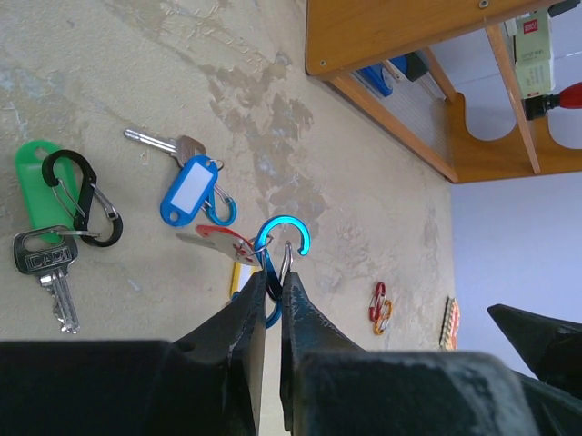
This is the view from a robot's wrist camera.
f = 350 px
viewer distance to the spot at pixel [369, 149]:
44.1 centimeters
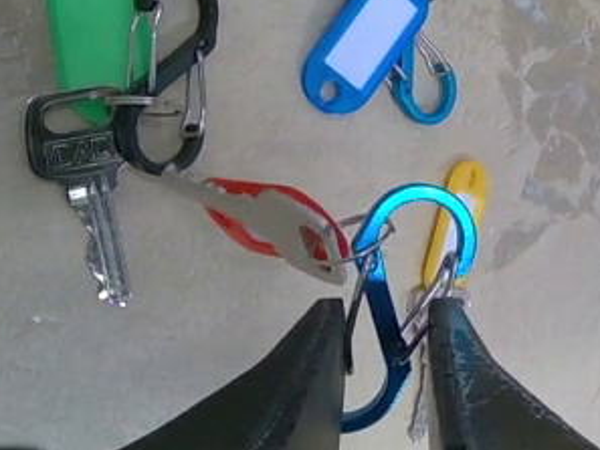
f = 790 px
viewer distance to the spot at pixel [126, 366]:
20.4 centimeters
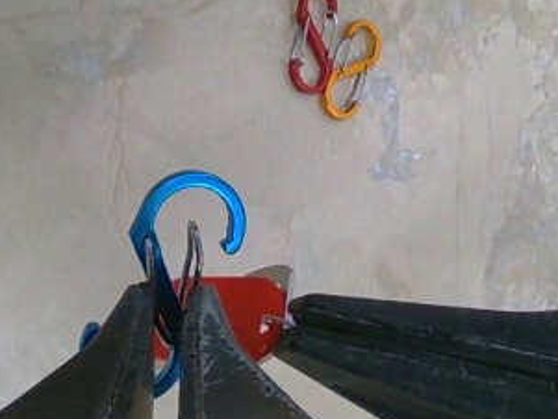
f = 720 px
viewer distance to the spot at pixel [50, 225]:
26.1 centimeters
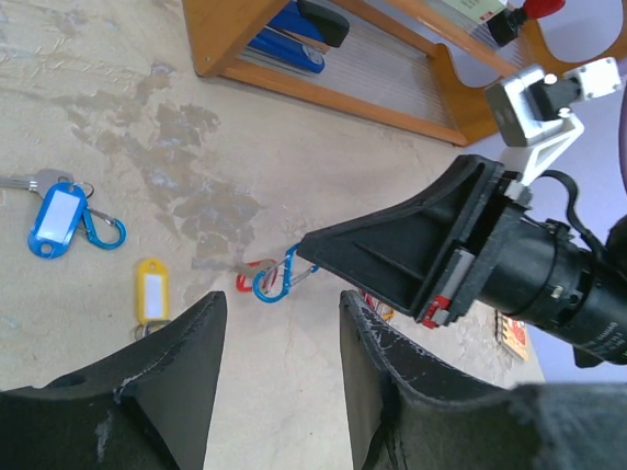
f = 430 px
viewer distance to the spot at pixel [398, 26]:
65.0 centimeters
